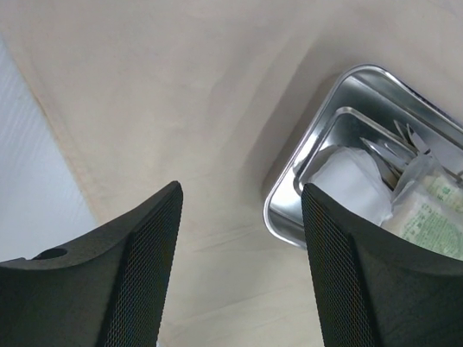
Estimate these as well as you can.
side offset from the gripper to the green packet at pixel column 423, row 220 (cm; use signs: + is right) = 15
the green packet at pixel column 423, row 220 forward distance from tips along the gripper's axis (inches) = 2
